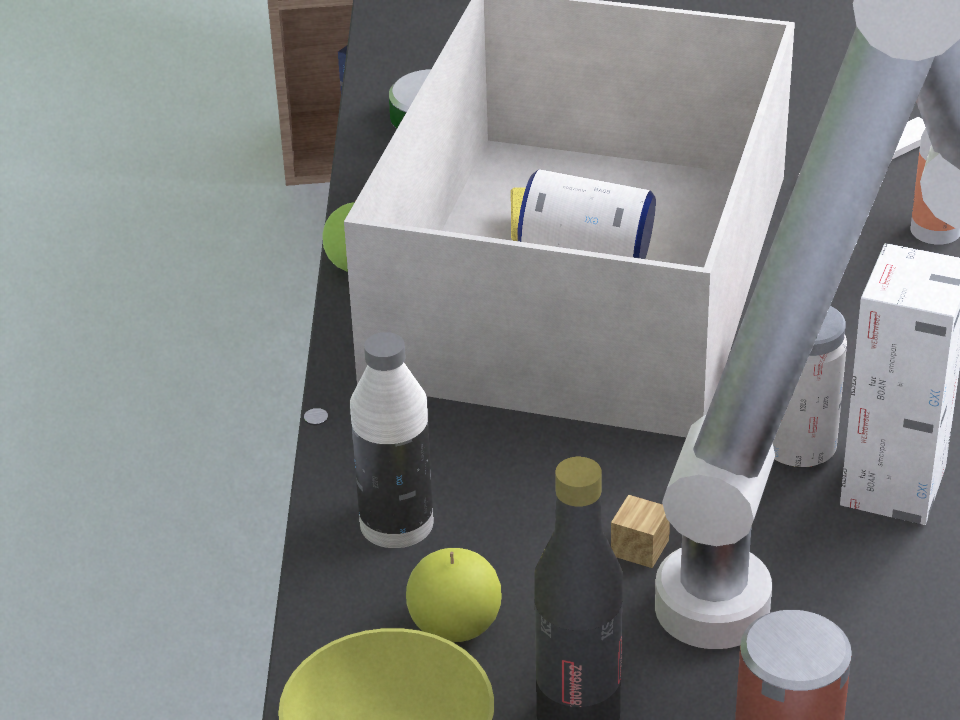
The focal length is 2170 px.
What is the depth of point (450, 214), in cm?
205.4
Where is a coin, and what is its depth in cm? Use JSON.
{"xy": [316, 416], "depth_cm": 182.7}
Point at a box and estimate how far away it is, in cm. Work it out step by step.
Location: (903, 384)
Endpoints: (891, 516), (918, 250)
Size in the image = √((918 - 891)² + (516 - 250)²) = 267 px
Physical size ≈ 21.7 cm
Depth = focal length · physical size / size in the image = 2170 · 21.7 / 267 = 176.4 cm
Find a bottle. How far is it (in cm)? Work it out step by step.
Location: (578, 605)
Endpoints: (535, 588), (622, 588)
Size in the image = 622 - 535 = 87 px
Physical size ≈ 5.8 cm
Depth = focal length · physical size / size in the image = 2170 · 5.8 / 87 = 144.7 cm
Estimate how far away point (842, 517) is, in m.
1.714
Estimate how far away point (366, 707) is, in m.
1.560
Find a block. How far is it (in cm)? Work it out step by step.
Location: (639, 531)
Endpoints: (630, 561), (649, 501)
Size in the image = √((649 - 630)² + (561 - 501)²) = 63 px
Physical size ≈ 4.9 cm
Depth = focal length · physical size / size in the image = 2170 · 4.9 / 63 = 168.8 cm
